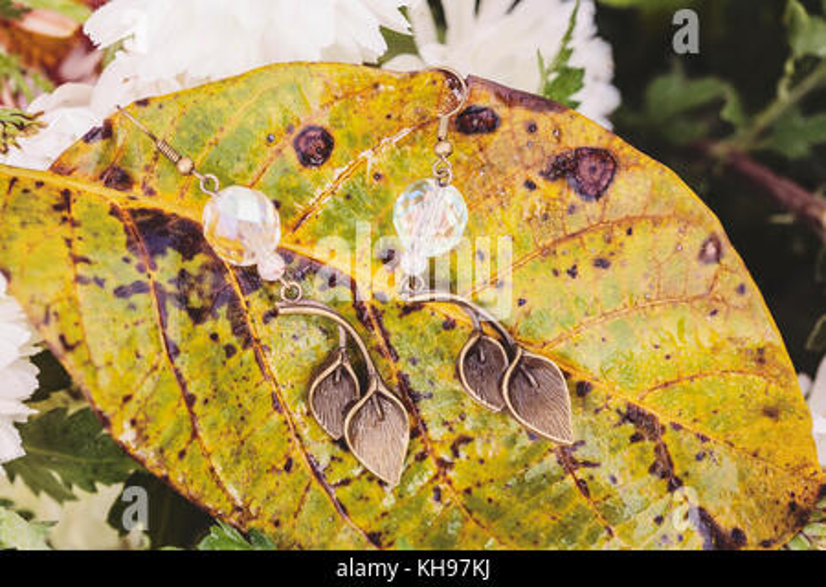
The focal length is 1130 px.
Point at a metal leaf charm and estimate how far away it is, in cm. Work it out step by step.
Position in the image: (379, 433)
Edge pixels: (373, 384), (391, 485)
Apparent size = √((391 − 373)² + (485 − 384)²) = 103 px
True size ≈ 1.4 cm
Distance = focal length × true size / apparent size = 1130 × 1.4 / 103 = 15.4 cm
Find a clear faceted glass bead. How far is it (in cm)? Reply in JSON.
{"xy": [430, 219], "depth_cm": 14.5}
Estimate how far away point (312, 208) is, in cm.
15.1
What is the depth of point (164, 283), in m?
0.145
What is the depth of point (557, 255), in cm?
15.1
